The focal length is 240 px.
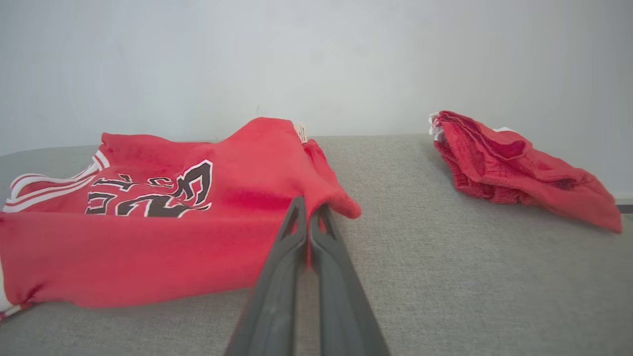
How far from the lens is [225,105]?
0.529 meters

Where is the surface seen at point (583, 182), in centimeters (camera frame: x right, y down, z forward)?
(25.3, -1.3, 21.7)

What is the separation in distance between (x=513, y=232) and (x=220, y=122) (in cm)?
56.6

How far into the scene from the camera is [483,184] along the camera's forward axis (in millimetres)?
246

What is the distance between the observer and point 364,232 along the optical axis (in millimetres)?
226

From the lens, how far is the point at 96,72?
49.5cm

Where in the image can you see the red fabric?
(149, 247)

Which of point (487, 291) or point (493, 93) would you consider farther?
point (493, 93)

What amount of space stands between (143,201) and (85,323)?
0.107 meters

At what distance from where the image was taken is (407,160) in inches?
12.79

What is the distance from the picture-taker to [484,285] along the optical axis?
185 mm

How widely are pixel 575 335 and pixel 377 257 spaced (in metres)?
0.144

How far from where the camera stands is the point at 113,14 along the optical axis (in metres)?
0.431

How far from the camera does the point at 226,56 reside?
1.542 feet

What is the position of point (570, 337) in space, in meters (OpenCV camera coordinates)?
(0.174, 0.098, 0.155)

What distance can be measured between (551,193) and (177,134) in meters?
0.678

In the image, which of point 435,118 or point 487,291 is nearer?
point 487,291
